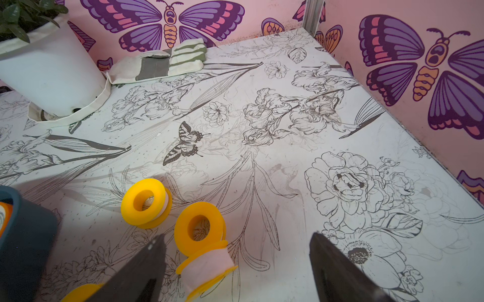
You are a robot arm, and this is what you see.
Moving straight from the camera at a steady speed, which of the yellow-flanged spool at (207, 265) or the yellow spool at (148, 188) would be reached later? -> The yellow spool
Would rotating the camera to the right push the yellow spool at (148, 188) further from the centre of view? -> Yes
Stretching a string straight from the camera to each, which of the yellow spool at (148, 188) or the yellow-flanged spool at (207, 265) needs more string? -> The yellow spool
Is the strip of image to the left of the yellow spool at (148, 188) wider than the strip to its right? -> No
